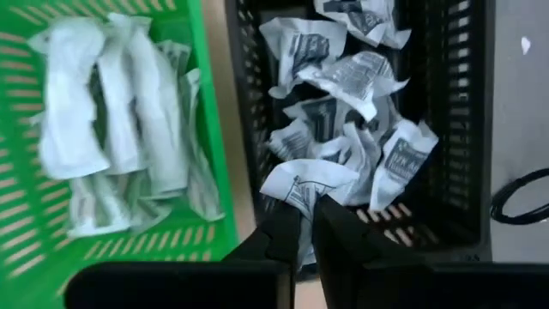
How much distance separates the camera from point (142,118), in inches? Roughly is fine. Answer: Somewhere near 5 in.
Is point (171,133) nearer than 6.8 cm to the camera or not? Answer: No
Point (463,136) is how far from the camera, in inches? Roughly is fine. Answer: About 5 in.
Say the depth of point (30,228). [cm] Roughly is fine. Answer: It's roughly 14 cm from the lens.
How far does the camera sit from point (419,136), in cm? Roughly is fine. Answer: The camera is 15 cm from point (419,136).
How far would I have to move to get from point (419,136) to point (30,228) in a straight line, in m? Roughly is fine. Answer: Estimated: 0.21 m.
